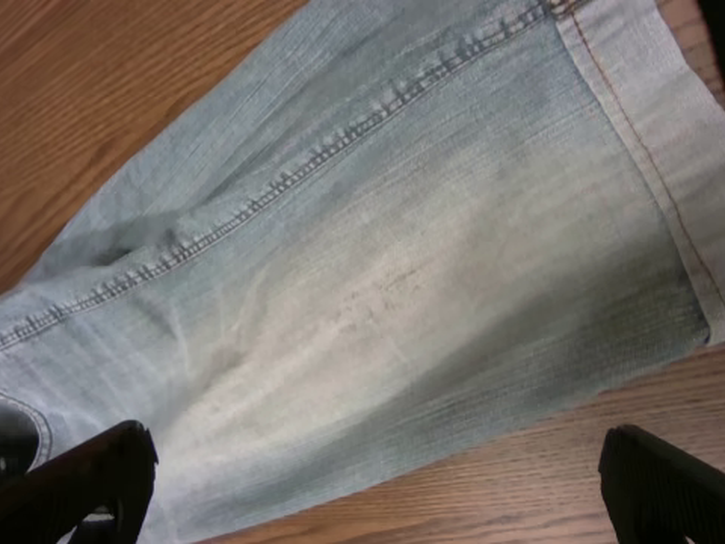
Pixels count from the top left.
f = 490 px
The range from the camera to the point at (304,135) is 25.7cm.
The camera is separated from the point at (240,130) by 27.8cm.
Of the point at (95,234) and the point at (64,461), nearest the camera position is the point at (64,461).
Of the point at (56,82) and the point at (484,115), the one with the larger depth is the point at (56,82).
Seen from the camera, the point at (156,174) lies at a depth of 31.0cm.
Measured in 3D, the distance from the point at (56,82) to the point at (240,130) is 16.4cm.
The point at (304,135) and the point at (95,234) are 17.7cm apart.
